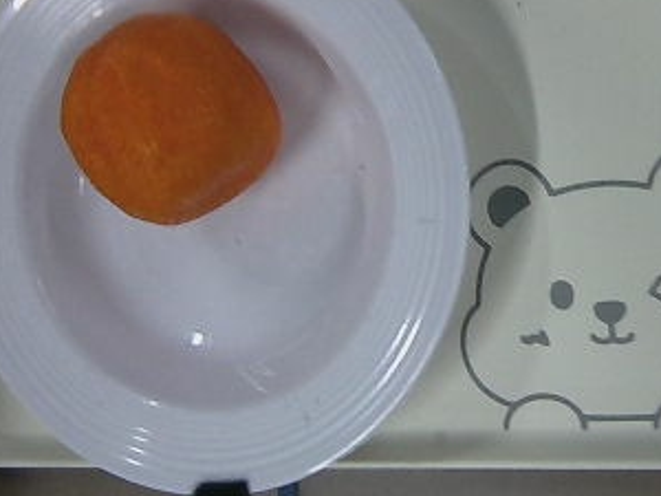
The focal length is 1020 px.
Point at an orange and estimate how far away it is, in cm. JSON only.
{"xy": [172, 124], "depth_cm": 35.4}
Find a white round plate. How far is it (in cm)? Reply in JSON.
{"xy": [236, 344], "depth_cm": 41.2}
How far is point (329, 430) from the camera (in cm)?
39.0
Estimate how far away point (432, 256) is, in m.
0.377
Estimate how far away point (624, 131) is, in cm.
36.5
